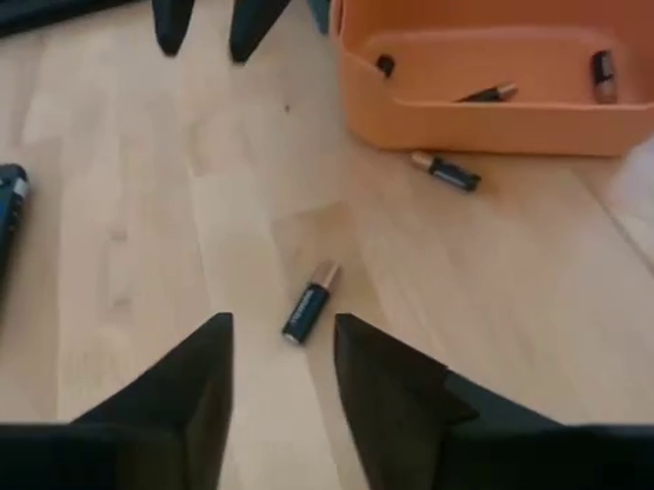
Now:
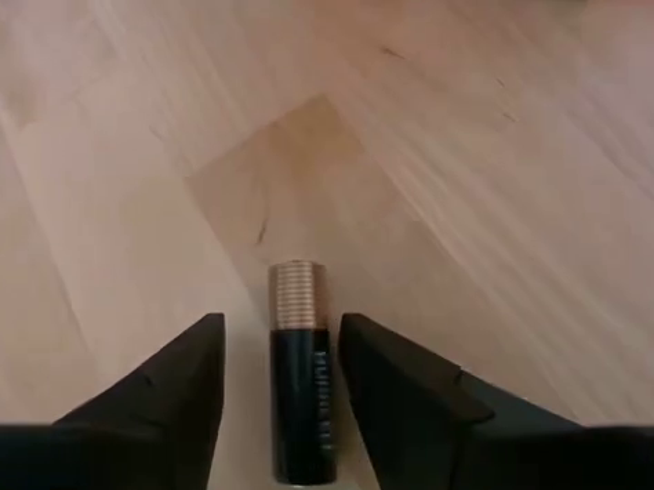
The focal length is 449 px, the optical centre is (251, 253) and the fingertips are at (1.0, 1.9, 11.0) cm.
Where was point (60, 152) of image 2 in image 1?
[213, 194]
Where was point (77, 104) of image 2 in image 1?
[228, 174]
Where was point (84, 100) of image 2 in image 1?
[231, 173]
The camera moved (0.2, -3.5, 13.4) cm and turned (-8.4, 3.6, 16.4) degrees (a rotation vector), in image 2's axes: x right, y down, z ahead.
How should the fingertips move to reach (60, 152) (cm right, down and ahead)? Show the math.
Same point in image 1: (213, 194)
Lens distortion: small
With the camera's turn undone = (213, 194) rotated by (8.4, -3.6, -16.4) degrees = (158, 143)
Shift in x = 158 - 60 = 98 px
Pixels from centre = 158 - 251 = -93 px
Depth = (focal length * move right - pixels from centre * move ahead) / shift = (449 * 0.2 - (-93) * 13.4) / 98 = (89.8 - (-1246.2)) / 98 = 1336 / 98 = 13.6 cm
Right of the camera = (x - centre x) * depth / focal length = (60 - 251) * 13.6 / 449 = -5.8 cm
Down from the camera = (y - centre y) * depth / focal length = (152 - 253) * 13.6 / 449 = -3.1 cm
From the fingertips = (right, down, depth) - fingertips = (-5.8, -3.1, 13.6) - (1.0, 1.9, 11.0) = (-6.8, -5.0, 2.6) cm
Between the fingers? no
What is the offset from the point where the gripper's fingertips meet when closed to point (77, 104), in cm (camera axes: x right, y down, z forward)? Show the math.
Same point in image 1: (228, 174)
Lens distortion: small
With the camera's turn undone = (228, 174) rotated by (8.4, -3.6, -16.4) degrees = (167, 118)
Shift in x = 167 - 77 = 90 px
Pixels from centre = 167 - 251 = -84 px
Depth = (focal length * move right - pixels from centre * move ahead) / shift = (449 * 0.2 - (-84) * 13.4) / 90 = (89.8 - (-1125.6)) / 90 = 1215.4 / 90 = 13.5 cm
Right of the camera = (x - centre x) * depth / focal length = (77 - 251) * 13.5 / 449 = -5.2 cm
Down from the camera = (y - centre y) * depth / focal length = (104 - 253) * 13.5 / 449 = -4.5 cm
From the fingertips = (right, down, depth) - fingertips = (-5.2, -4.5, 13.5) - (1.0, 1.9, 11.0) = (-6.2, -6.4, 2.5) cm
Between the fingers? no
